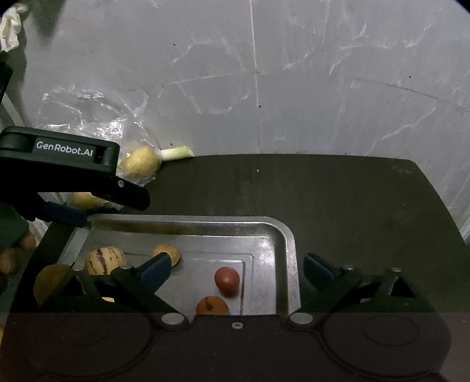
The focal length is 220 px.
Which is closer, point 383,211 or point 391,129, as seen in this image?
point 383,211

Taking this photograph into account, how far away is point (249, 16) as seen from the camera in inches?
8.23

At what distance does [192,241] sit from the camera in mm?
249

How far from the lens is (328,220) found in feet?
0.84

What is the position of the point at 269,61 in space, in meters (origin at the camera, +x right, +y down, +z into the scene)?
(0.047, -0.199, 0.260)

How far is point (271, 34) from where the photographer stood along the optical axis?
0.746ft

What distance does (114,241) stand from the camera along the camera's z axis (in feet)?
0.84

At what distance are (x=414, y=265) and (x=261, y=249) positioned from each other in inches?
7.70

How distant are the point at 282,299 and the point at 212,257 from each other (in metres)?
0.09

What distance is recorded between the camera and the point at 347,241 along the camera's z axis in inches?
9.10

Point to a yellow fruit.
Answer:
(49, 283)

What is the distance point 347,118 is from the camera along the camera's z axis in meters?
0.31

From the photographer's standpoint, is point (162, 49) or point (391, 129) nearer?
point (162, 49)

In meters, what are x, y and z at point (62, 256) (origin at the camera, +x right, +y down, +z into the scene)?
(-0.241, 0.074, 0.226)

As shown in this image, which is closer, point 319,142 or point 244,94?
point 244,94

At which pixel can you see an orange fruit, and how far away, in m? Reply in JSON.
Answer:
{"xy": [212, 305], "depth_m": 0.171}

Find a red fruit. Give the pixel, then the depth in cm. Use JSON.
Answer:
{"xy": [227, 279], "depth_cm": 19.8}

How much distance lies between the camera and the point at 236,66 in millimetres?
269

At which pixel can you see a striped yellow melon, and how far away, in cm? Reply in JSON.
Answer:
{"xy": [105, 260], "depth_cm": 18.9}

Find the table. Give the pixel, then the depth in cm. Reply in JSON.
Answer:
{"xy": [352, 211], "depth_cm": 26.1}

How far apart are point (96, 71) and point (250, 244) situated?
361mm

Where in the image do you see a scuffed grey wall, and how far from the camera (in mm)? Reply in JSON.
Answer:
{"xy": [293, 73], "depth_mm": 269}

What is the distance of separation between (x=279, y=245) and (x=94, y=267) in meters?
0.20
